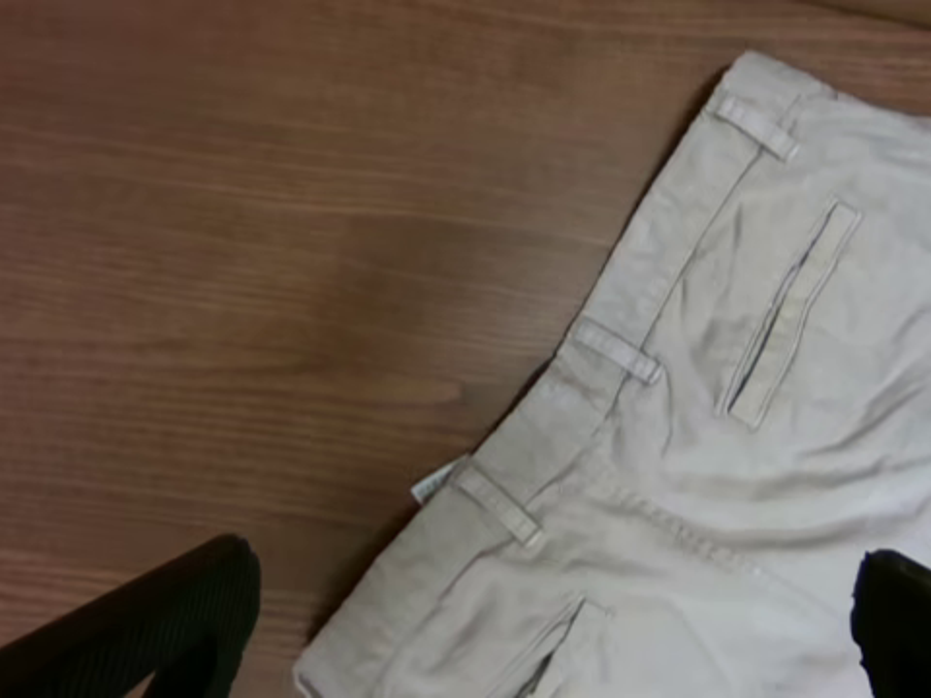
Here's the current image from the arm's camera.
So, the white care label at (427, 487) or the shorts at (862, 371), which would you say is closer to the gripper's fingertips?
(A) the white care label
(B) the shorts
A
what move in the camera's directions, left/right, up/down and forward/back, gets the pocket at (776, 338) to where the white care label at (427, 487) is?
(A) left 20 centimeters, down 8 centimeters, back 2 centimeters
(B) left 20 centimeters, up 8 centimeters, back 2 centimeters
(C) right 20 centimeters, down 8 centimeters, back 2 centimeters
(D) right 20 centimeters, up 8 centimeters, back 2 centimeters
A
